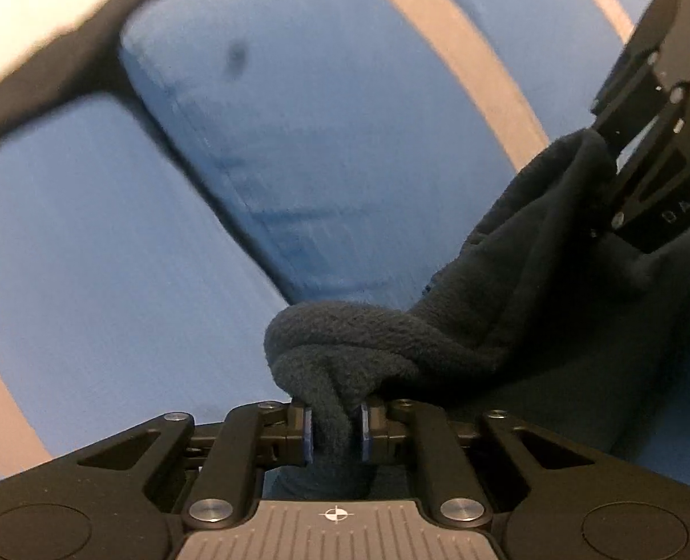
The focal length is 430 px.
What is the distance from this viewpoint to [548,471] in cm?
6.5

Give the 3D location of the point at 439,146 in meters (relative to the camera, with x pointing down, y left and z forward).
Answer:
(-0.087, -0.062, 0.261)

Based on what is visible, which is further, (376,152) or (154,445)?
(376,152)

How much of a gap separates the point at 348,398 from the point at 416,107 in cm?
20.7

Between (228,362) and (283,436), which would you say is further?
(228,362)

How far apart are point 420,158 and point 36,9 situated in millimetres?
736

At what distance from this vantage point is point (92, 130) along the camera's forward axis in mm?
241

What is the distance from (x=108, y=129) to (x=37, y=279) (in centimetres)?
11.5

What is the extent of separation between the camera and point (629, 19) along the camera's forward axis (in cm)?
30.8

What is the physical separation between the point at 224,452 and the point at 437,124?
0.243 metres

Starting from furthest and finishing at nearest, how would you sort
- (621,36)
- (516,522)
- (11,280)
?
(621,36) > (11,280) > (516,522)

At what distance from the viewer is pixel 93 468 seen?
0.063 metres

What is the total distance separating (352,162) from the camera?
0.827 feet

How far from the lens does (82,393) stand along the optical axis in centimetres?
20.1

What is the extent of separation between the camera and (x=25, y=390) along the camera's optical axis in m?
0.188

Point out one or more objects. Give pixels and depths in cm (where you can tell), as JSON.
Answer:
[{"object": "dark cloth", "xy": [26, 96], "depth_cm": 23.3}, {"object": "dark grey fleece collar", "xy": [397, 347]}]

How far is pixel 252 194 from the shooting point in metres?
0.251

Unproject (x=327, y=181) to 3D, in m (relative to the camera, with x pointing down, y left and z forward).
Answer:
(-0.060, 0.011, 0.251)
